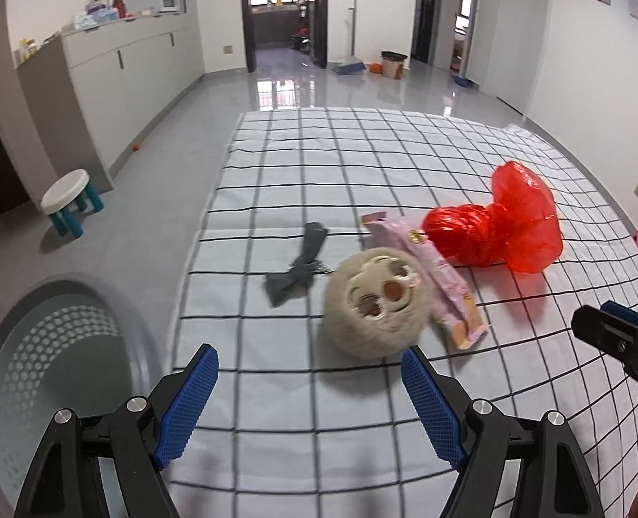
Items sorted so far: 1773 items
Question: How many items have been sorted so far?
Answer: 1773 items

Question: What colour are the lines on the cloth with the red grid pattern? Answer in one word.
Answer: Black

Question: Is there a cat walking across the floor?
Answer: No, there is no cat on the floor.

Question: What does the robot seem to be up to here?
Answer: It seems to be getting ready to pick up or sort the items lying on the checked surface.

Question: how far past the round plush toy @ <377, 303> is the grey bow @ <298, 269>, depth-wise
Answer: roughly 1.8 inches

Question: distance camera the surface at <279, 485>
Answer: roughly 4.7 inches

